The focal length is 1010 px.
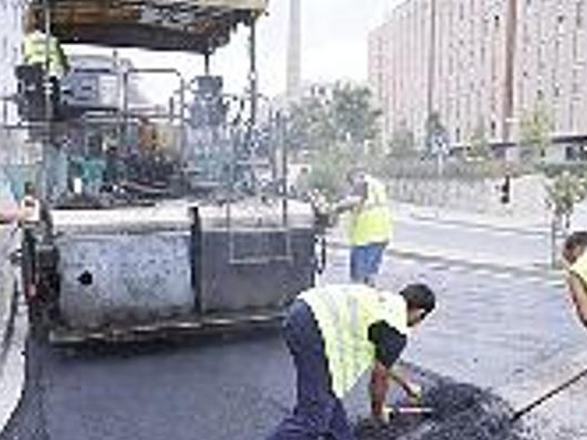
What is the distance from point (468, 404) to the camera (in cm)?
605

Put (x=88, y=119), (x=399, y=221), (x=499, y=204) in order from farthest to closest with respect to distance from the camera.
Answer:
(x=499, y=204)
(x=399, y=221)
(x=88, y=119)

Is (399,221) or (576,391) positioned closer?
(576,391)

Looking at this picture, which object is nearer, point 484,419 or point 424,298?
point 424,298

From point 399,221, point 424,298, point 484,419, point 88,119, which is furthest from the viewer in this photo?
point 399,221

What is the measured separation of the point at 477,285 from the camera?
12494 millimetres

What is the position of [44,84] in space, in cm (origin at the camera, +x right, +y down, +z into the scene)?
(-210, -115, 847)

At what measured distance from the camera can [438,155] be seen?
51.2 m

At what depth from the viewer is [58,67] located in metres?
8.98

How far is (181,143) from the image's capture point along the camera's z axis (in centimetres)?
890

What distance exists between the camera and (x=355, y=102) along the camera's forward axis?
65.3 metres

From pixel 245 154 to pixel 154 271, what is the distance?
6.10ft

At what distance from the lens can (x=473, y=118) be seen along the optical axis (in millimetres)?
79230

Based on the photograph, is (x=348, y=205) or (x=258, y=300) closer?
(x=258, y=300)

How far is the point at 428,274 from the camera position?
13608mm

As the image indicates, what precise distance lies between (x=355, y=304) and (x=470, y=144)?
6306cm

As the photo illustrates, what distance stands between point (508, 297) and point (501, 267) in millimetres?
3239

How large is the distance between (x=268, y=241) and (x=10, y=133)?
376 centimetres

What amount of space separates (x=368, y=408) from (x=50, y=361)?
8.62 feet

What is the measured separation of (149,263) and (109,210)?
1.63ft

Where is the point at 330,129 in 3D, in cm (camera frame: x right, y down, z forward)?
(231, -560, 6210)

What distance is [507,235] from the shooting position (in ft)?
75.4

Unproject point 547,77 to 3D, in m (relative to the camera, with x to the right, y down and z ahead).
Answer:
(15.97, -8.95, 63.45)
